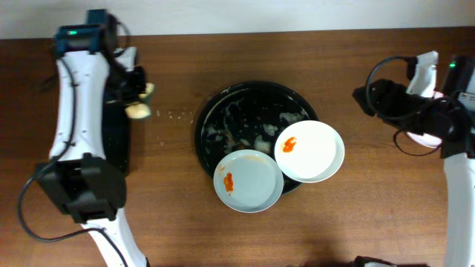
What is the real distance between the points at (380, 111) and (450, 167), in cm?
15.8
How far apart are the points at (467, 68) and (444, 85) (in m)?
0.04
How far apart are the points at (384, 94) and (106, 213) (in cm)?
50.6
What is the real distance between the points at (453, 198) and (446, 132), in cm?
8.6
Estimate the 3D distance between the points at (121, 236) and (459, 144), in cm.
53.8
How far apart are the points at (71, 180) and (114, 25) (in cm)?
31.0
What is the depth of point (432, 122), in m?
0.52
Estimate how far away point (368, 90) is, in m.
0.63
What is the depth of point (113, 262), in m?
0.62
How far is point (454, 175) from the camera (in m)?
0.44
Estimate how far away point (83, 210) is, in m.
0.53
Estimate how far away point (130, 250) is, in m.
0.63
